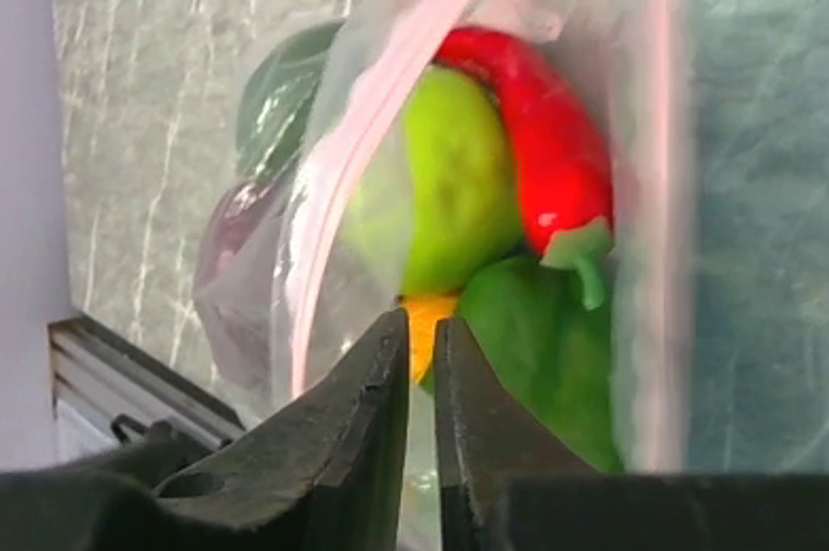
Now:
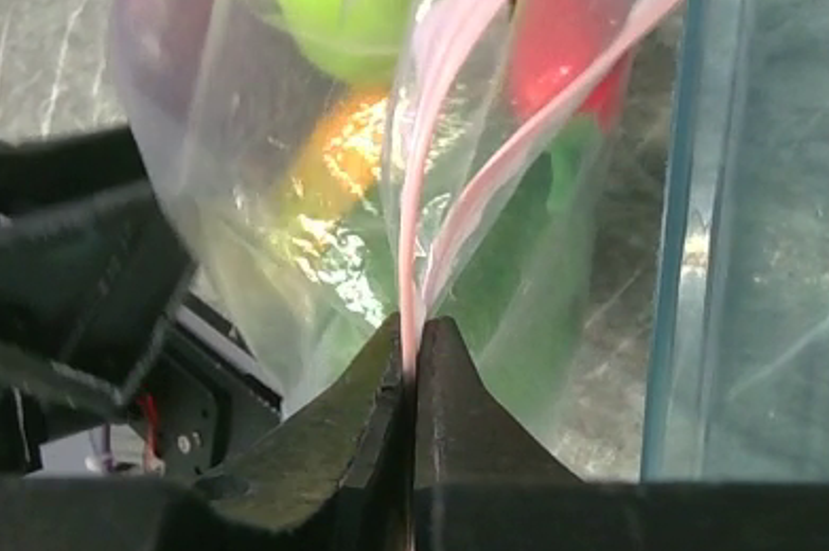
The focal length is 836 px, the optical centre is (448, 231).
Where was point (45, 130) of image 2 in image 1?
[137, 306]
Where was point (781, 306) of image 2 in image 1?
[802, 391]
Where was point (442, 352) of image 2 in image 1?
on the gripper
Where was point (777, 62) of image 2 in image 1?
[757, 178]
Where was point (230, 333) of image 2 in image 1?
hidden
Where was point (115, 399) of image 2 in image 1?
moved
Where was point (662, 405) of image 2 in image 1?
hidden
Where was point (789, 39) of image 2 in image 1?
[763, 157]
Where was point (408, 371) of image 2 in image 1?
on the gripper
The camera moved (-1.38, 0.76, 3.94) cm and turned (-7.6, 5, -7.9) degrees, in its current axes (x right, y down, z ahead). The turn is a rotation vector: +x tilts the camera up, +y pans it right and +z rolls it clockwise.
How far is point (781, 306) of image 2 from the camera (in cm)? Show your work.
Match in image 1: (802, 391)
Lens distortion: small
Corrected for the turn = (802, 391) rotated by (7.6, -5, 7.9) degrees = (697, 315)
Parallax in x = 697 - 781 = -84 px
Pixels from centre = 697 - 448 = 249 px
Depth = (focal length * move right - pixels from centre * move ahead) / parallax = (836 * (-1.38) - 249 * 3.94) / (-84) = (-1153.68 - 981.06) / (-84) = -2134.74 / (-84) = 25.4 cm
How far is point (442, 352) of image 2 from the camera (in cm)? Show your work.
Match in image 1: it moves with the camera, so can't triangulate
Depth by eye: about 11.9 cm
